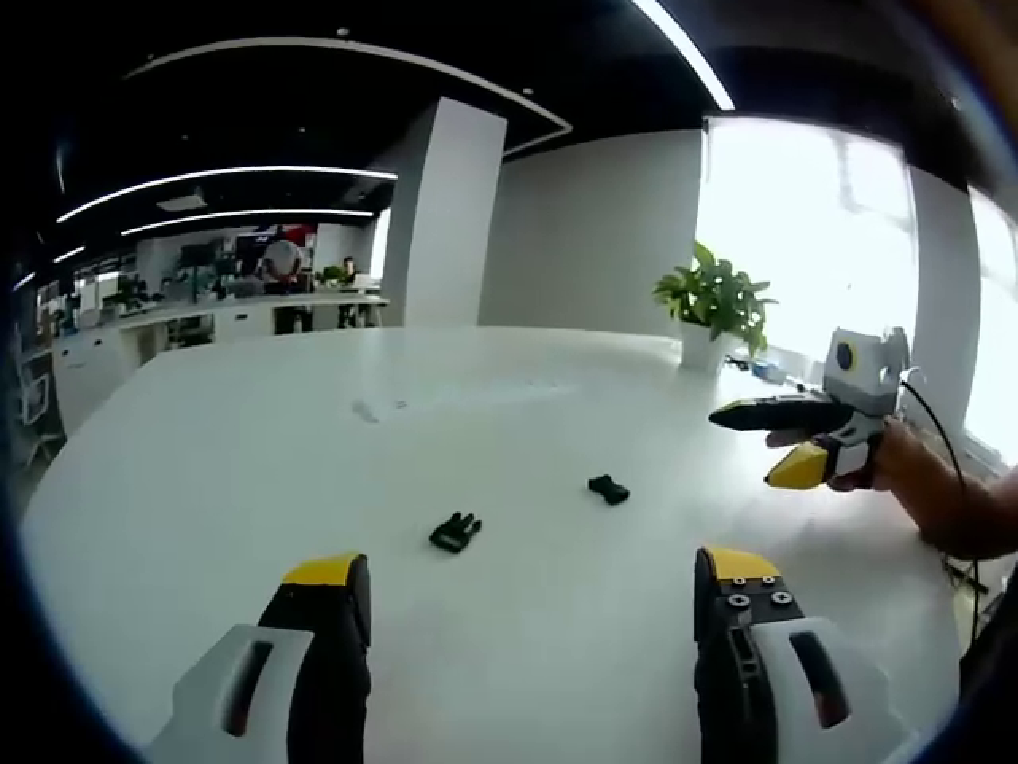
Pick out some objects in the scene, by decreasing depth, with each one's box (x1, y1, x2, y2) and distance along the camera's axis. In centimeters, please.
- green potted plant: [321, 266, 345, 286], 403.8 cm
- green potted plant: [654, 242, 776, 374], 76.0 cm
- black plastic buckle: [429, 513, 482, 554], 17.5 cm

